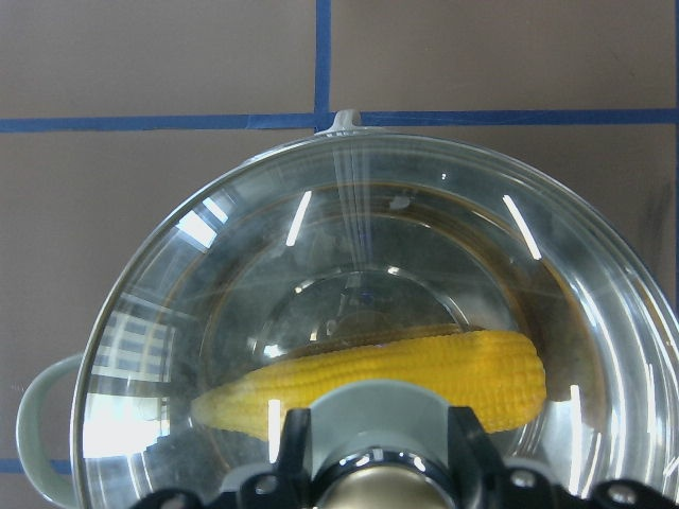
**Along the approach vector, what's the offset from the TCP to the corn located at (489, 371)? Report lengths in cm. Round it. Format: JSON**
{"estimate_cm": 7}

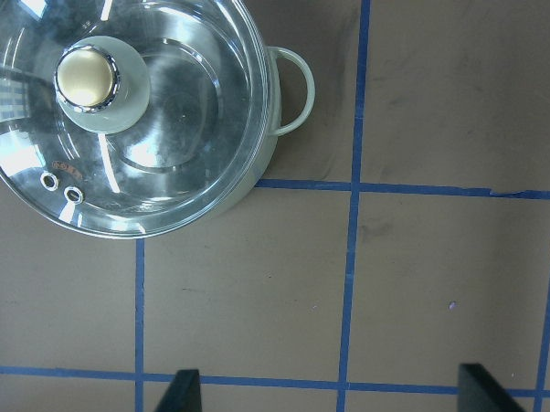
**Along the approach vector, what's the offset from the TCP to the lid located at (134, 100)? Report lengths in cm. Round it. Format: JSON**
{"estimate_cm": 15}

